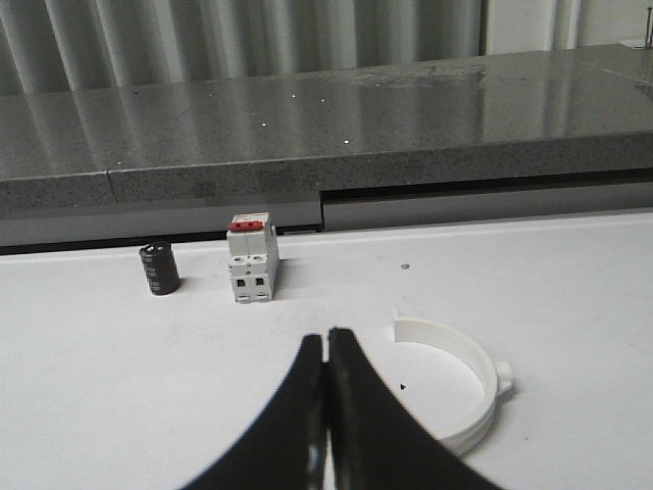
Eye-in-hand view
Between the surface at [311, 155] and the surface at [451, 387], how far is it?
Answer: 28.6 centimeters.
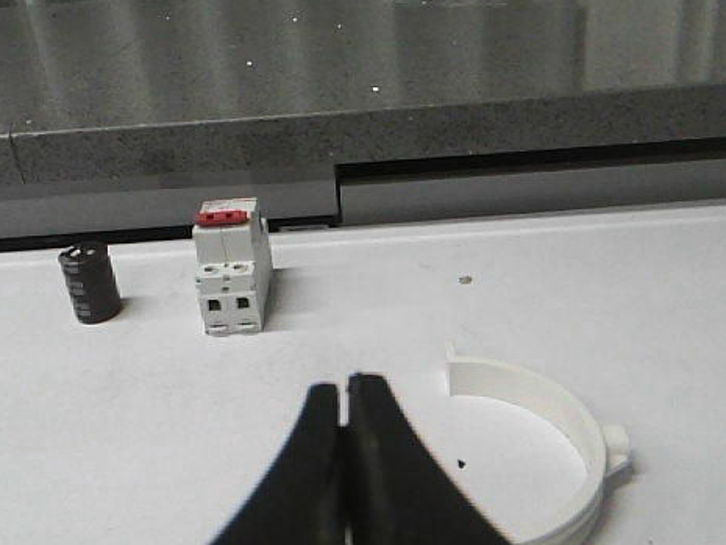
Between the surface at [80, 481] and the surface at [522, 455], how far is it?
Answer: 21.1 centimeters.
